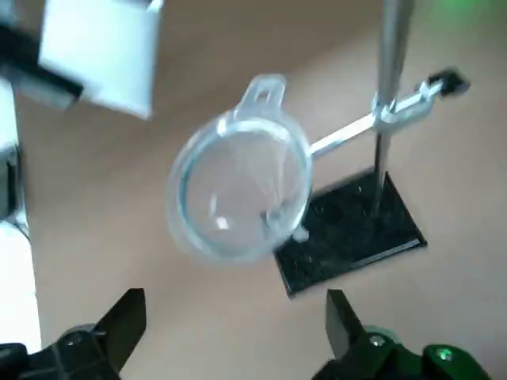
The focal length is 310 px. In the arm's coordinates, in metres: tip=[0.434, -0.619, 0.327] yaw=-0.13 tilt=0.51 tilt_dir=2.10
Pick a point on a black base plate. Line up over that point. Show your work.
Black base plate: at (349, 239)
Going straight down, the gripper lands at: (324, 283)
Error right in the picture: about 0.041 m
Error up in the picture: about 0.061 m
Picture right, in the arm's axes = (cos(yaw), sin(yaw)) = (cos(-0.13), sin(-0.13)) = (0.992, -0.130)
Picture up, in the arm's axes = (-sin(yaw), cos(yaw)) = (0.130, 0.992)
Move = error right * picture right + error up * picture up = 0.041 * (0.992, -0.130) + 0.061 * (0.130, 0.992) = (0.049, 0.055) m
Goal = tip + move = (0.434, -0.619) + (0.049, 0.055) = (0.483, -0.564) m
Distance to move = sqrt(0.049^2 + 0.055^2) = 0.074 m
Lined up before the move (within 0.02 m)? 0.074 >= 0.02, so no
